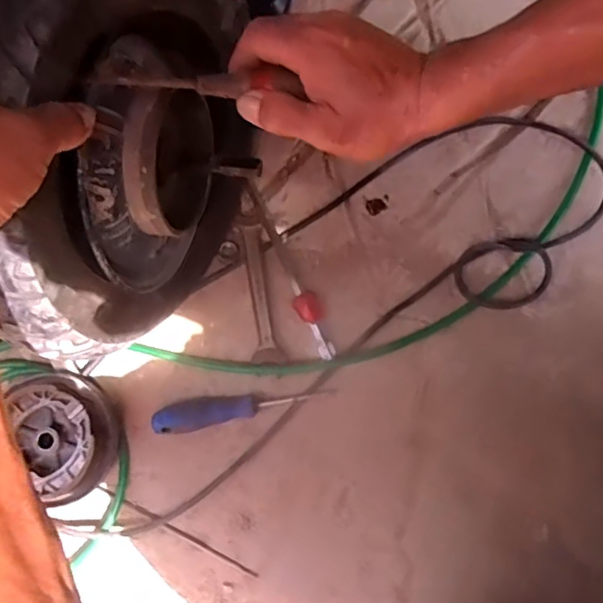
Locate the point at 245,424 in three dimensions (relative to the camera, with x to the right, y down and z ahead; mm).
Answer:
(-58, 126, 578)

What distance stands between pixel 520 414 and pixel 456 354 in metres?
0.095

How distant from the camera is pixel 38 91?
0.290m

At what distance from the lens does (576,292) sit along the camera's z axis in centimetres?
56.8

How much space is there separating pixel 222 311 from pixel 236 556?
0.803ft

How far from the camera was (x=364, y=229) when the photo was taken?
0.605 meters

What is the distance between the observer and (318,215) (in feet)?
1.996

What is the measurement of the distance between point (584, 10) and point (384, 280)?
344 mm

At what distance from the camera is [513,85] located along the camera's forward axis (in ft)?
1.023

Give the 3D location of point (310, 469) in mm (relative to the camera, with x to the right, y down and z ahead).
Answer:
(10, 170, 569)

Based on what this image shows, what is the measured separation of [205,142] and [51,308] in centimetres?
20.3

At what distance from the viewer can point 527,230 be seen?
0.592 metres

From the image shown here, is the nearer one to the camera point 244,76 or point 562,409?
point 244,76

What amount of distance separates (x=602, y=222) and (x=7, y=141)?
1.823ft

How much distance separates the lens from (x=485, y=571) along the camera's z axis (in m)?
0.574

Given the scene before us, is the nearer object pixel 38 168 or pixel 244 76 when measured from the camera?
pixel 38 168

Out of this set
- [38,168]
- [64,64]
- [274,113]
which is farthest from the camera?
[274,113]

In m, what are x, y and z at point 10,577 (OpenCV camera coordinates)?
(-0.105, 0.099, 0.201)

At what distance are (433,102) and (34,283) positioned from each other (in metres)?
0.263

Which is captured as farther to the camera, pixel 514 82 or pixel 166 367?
pixel 166 367

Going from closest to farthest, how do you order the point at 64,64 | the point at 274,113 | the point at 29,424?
the point at 64,64, the point at 274,113, the point at 29,424

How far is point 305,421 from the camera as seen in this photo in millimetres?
573

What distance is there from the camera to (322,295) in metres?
0.589
